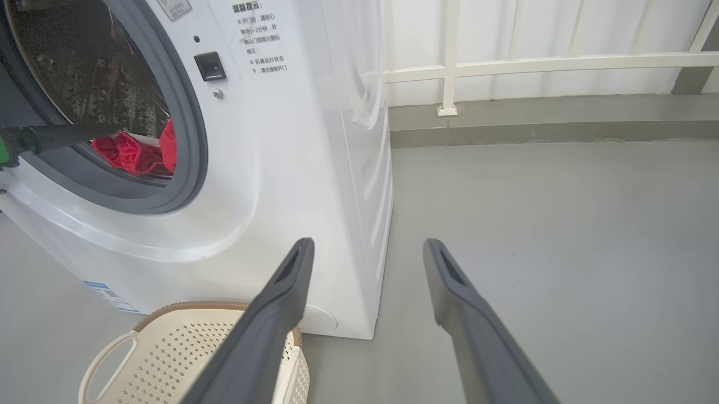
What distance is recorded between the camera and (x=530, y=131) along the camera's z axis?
0.830 m

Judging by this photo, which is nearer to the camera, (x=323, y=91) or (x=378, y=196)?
(x=323, y=91)

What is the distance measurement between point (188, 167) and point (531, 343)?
0.530 m

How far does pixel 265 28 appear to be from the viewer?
18.1cm

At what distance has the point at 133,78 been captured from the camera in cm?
51.6

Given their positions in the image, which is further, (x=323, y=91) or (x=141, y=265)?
(x=141, y=265)

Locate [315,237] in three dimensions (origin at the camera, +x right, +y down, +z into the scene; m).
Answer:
(-0.046, 0.039, 0.303)

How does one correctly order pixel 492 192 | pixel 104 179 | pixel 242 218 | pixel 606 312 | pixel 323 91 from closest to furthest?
pixel 323 91 → pixel 242 218 → pixel 104 179 → pixel 606 312 → pixel 492 192

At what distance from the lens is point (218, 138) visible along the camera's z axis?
0.874ft

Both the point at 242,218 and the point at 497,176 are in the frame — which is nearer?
the point at 242,218

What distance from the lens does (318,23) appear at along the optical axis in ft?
0.658

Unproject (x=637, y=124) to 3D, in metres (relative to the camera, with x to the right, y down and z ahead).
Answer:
(0.810, -0.224, 0.762)

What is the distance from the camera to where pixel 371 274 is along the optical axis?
1.376 feet

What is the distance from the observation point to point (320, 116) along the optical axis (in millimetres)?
216

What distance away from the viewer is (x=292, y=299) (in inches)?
2.98

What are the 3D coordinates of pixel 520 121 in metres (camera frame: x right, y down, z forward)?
(0.502, -0.247, 0.840)

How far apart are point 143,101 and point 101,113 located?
9.5 centimetres

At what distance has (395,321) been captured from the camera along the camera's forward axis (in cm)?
48.1

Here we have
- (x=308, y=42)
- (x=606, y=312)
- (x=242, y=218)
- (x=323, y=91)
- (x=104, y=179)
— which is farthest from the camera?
(x=606, y=312)

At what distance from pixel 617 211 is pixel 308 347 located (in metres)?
0.708

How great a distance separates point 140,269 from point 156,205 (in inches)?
6.03

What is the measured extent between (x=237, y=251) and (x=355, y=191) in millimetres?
170

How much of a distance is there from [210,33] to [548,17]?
0.936 m
